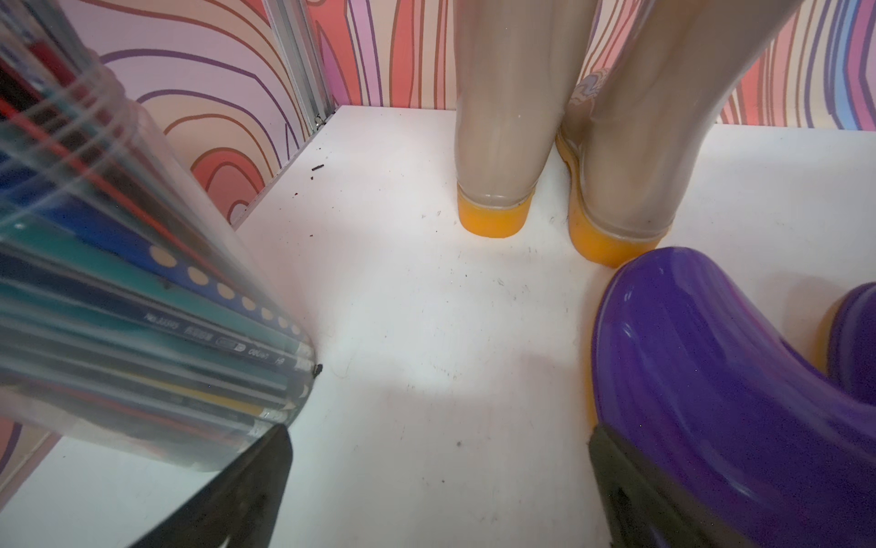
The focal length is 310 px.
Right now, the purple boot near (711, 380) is 4 in from the gripper tips.
